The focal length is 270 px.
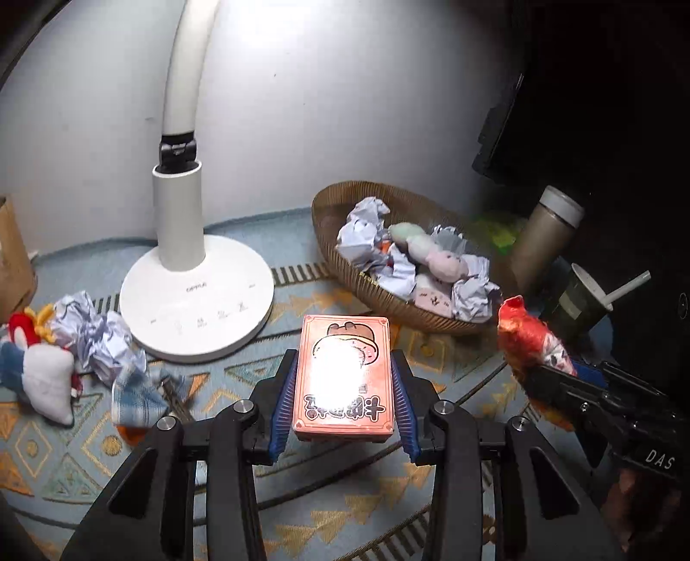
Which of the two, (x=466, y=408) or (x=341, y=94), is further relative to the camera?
(x=341, y=94)

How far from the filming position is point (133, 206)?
0.733 ft

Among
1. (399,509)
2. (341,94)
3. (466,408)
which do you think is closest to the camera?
(399,509)

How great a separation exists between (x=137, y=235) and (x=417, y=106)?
1.356 ft

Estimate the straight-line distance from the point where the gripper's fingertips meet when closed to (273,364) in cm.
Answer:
10.0

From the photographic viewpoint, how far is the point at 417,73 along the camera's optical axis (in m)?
0.264

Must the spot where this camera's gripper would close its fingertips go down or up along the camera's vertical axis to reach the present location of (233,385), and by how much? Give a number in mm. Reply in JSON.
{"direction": "down", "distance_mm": 41}

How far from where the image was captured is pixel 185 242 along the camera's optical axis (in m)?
0.212

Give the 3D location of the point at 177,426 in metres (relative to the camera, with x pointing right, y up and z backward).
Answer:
(-0.052, -0.044, -0.064)

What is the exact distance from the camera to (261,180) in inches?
11.51

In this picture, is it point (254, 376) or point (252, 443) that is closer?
point (252, 443)

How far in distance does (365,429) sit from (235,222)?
0.968 ft

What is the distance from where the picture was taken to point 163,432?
0.060m

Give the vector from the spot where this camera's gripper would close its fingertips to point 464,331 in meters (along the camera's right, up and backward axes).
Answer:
(0.109, -0.004, -0.085)

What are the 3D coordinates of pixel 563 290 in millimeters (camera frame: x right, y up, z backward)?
(288, -4, -254)

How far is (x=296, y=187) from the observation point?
0.325 m

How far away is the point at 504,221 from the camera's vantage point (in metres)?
0.529

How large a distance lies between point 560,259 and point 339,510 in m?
0.640

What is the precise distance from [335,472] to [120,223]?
1.106 feet

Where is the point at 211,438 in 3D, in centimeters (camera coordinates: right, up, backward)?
(-3.8, -4.4, -6.1)

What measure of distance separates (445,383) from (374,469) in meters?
0.115

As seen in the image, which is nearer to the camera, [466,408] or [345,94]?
[466,408]

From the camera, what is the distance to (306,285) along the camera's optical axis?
0.286 metres

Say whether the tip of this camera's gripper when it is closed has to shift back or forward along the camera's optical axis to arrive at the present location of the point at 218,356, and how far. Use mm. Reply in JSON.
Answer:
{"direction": "forward", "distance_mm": 60}

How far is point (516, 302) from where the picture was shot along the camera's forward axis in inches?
5.24

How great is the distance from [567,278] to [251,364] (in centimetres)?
37.9

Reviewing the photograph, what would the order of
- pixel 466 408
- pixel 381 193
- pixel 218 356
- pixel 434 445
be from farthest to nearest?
pixel 381 193
pixel 466 408
pixel 218 356
pixel 434 445
